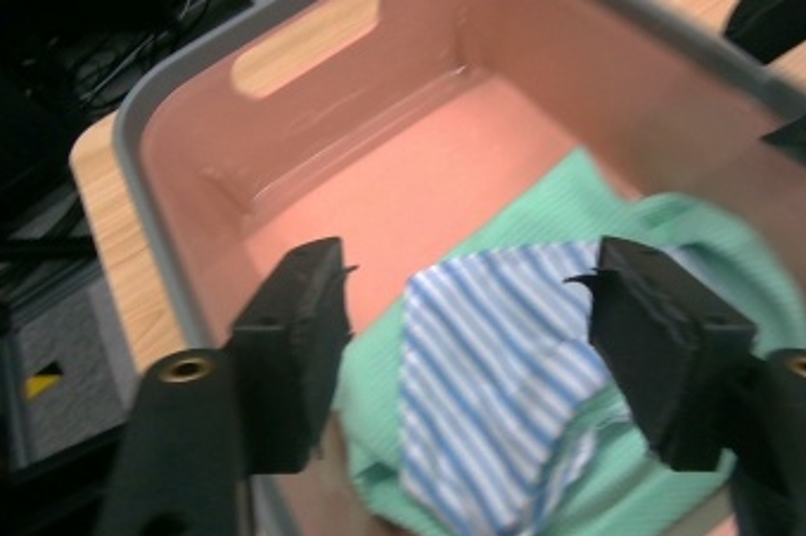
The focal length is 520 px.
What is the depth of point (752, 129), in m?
0.171
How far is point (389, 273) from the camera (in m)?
0.255
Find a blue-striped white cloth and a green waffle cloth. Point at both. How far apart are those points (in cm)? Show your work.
Blue-striped white cloth: at (506, 368), depth ~ 19.9 cm
Green waffle cloth: at (631, 496), depth ~ 18.4 cm
Difference in the image plane ~ 6.2 cm
Depth difference = 19.9 - 18.4 = 1.5 cm
Total distance = sqrt(difference in the image plane**2 + depth difference**2) = sqrt(6.2**2 + 1.5**2) = 6.4 cm
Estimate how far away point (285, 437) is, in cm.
7.9
